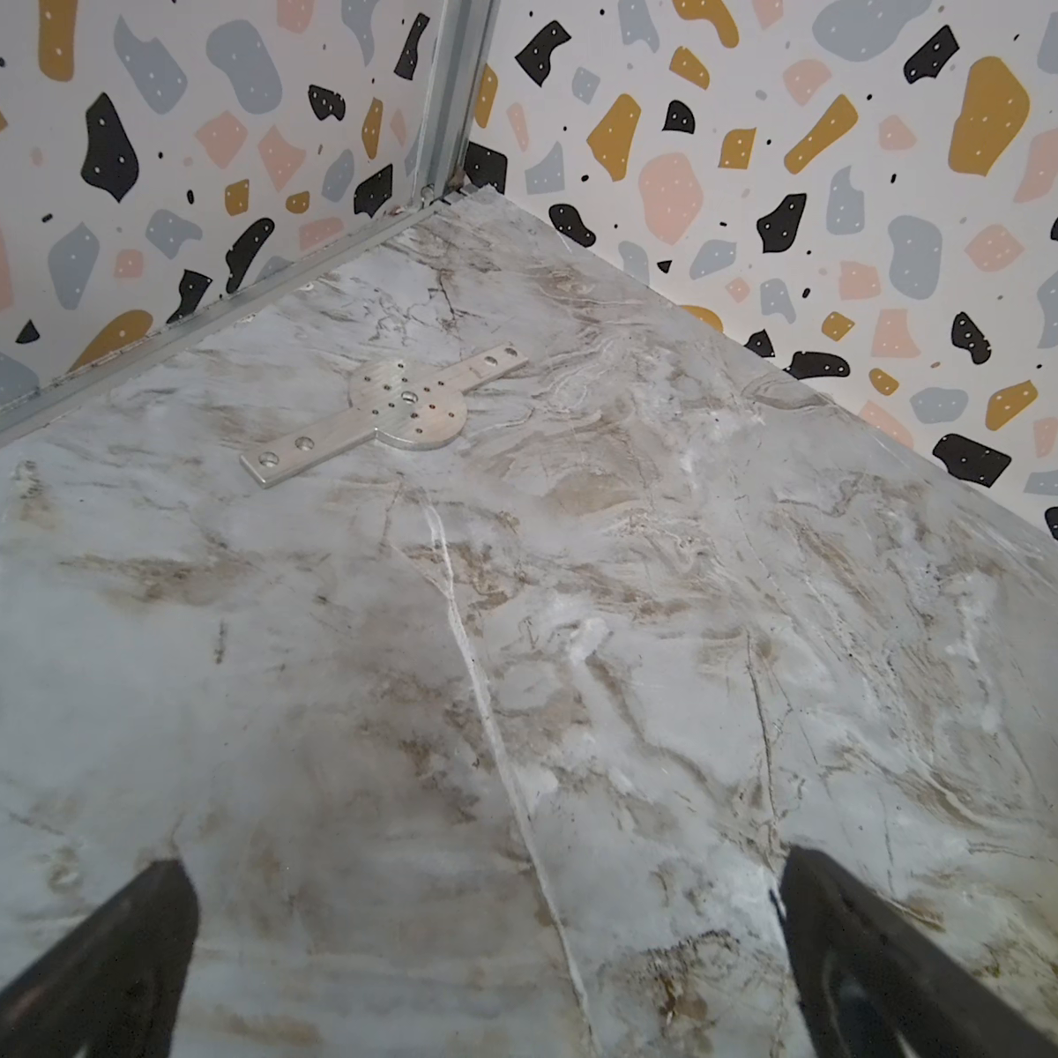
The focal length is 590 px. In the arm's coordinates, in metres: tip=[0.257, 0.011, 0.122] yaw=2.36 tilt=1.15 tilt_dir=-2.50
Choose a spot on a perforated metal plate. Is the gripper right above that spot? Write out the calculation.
Perforated metal plate: at (405, 398)
Spot straight below the gripper: (370, 974)
Offset right in the picture: about -0.009 m (as if seen from straight overhead; perspective puts the point's pixel right of the landing spot)
Offset up in the picture: about 0.252 m
Picture right, in the arm's axes = (cos(yaw), sin(yaw)) = (cos(2.36), sin(2.36)) = (-0.710, 0.704)
Picture up, in the arm's axes = (-sin(yaw), cos(yaw)) = (-0.704, -0.710)
Move = offset right * picture right + offset up * picture up = -0.009 * (-0.710, 0.704) + 0.252 * (-0.704, -0.710) = (-0.171, -0.185) m
Goal = tip + move = (0.257, 0.011) + (-0.171, -0.185) = (0.086, -0.174) m
Distance to move = sqrt((-0.171)^2 + (-0.185)^2) = 0.252 m
Lined up (within 0.02 m)? 0.252 >= 0.02, so no
